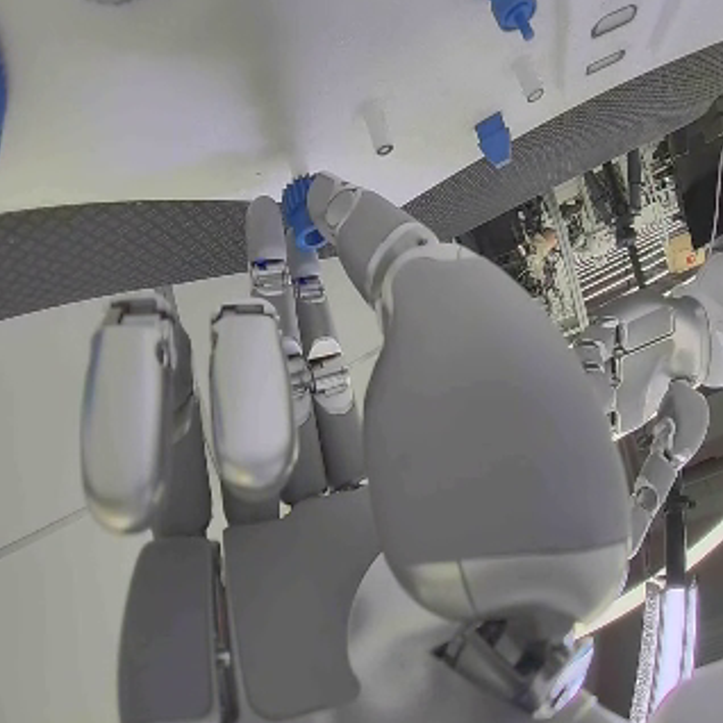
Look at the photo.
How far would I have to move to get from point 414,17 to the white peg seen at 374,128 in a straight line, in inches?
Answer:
roughly 1.8 in
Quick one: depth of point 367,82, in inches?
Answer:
roughly 4.0 in
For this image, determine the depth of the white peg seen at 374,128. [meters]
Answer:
roughly 0.117 m
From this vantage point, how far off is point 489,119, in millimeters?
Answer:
roughly 157 mm
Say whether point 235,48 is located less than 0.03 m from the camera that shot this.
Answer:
no
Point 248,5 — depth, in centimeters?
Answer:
roughly 5.4 cm
